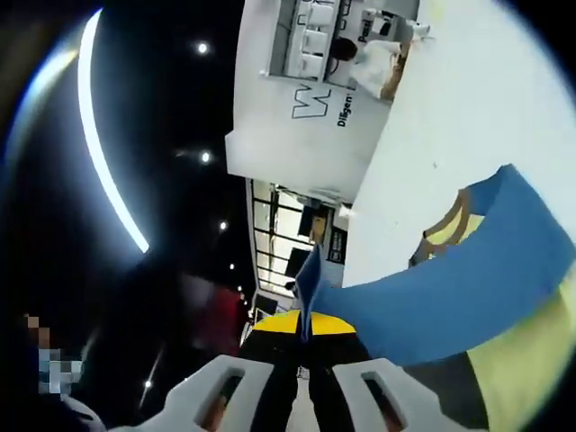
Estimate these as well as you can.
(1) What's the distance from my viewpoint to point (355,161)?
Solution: approx. 2.594 metres
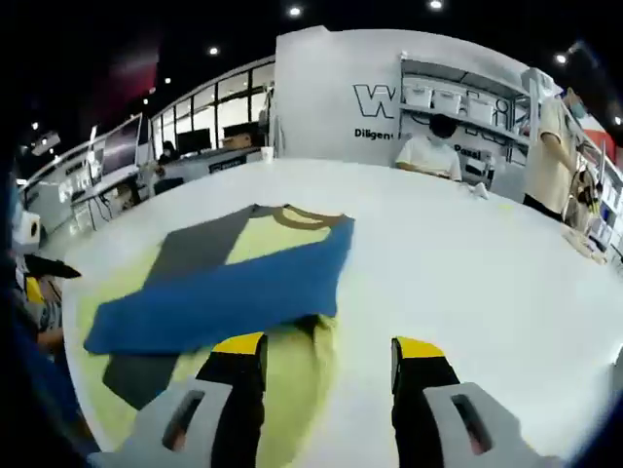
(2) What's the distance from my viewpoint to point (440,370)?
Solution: approx. 0.064 metres
